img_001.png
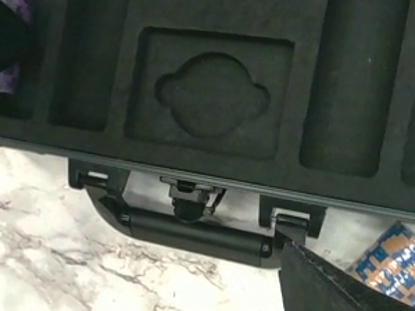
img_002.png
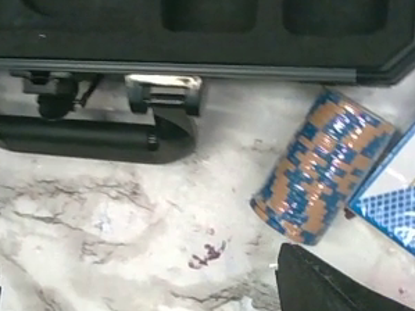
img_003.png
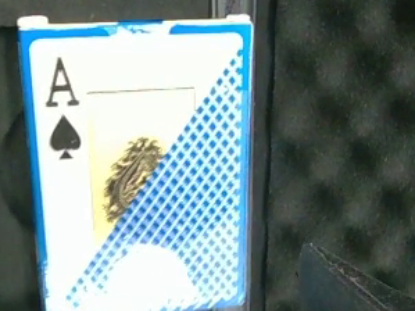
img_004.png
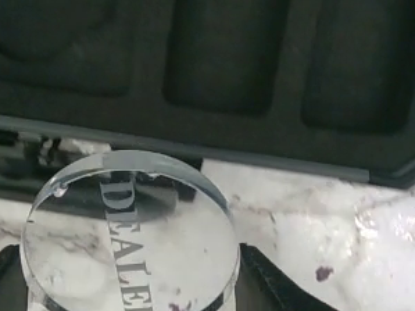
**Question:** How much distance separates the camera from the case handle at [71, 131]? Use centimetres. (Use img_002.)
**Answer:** The distance from the camera to the case handle at [71, 131] comes out to 29.3 cm.

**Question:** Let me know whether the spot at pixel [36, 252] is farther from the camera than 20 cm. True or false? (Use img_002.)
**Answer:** true

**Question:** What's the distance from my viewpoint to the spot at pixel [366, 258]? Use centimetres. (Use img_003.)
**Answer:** Relative to the camera, the spot at pixel [366, 258] sits at a depth of 20.6 cm.

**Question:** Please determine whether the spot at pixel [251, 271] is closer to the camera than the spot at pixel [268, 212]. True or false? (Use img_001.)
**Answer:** false

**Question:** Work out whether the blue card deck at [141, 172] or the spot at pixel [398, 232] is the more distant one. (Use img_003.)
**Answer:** Between the blue card deck at [141, 172] and the spot at pixel [398, 232], the object deeper in the scene is the spot at pixel [398, 232].

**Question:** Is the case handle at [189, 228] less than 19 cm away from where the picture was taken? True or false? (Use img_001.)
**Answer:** false

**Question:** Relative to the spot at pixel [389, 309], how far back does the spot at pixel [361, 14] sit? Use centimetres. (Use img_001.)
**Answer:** The spot at pixel [361, 14] sits deeper in the scene than the spot at pixel [389, 309], by 22.1 cm.

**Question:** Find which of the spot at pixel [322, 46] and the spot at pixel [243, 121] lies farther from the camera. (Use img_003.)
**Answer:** Of the spot at pixel [322, 46] and the spot at pixel [243, 121], the more distant from the viewpoint is the spot at pixel [322, 46].

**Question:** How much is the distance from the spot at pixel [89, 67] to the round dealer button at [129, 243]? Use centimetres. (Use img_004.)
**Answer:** The actual distance between the spot at pixel [89, 67] and the round dealer button at [129, 243] is close to 10.0 cm.

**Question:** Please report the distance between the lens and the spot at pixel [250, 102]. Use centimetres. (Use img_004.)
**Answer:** Seen from the camera, the spot at pixel [250, 102] lies at a depth of 22.3 cm.

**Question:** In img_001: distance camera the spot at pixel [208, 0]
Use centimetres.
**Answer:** Along the camera's viewing axis, the spot at pixel [208, 0] is 31.9 cm out.

